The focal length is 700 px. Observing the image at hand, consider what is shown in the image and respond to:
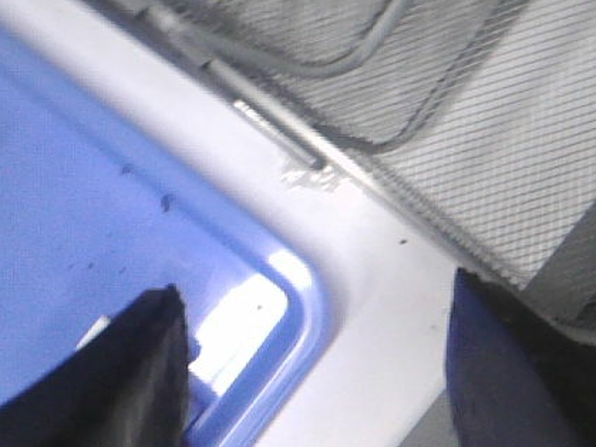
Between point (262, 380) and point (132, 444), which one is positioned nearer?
point (132, 444)

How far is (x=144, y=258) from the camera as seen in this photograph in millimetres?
382

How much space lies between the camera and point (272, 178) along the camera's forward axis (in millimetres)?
376

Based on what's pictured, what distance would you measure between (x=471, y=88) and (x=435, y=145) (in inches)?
1.39

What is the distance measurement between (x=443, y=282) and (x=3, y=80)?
26.5 cm

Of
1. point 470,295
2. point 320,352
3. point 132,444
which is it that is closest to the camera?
point 132,444

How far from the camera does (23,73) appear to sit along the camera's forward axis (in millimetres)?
364

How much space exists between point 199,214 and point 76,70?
0.115 m

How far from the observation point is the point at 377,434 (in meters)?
0.367

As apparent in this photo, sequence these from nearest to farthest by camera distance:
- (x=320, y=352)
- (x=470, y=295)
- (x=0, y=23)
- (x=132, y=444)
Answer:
(x=132, y=444), (x=470, y=295), (x=320, y=352), (x=0, y=23)

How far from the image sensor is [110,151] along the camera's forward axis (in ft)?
1.247

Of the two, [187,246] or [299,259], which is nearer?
[299,259]

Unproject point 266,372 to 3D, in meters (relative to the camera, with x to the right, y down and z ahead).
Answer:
(-0.016, 0.075, 0.361)

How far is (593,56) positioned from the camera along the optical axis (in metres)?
0.351

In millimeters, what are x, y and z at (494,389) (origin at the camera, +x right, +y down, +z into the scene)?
(28, 24, 101)

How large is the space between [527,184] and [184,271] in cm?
18.6

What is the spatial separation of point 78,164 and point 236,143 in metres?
0.088

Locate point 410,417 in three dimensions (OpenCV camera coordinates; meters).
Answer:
(0.058, 0.099, 0.365)

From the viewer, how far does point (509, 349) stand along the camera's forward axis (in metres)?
0.096

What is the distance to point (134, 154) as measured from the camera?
1.167 ft

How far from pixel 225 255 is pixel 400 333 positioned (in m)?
0.101

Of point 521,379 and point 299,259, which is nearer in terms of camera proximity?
point 521,379

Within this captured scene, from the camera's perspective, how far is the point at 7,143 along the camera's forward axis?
1.286ft
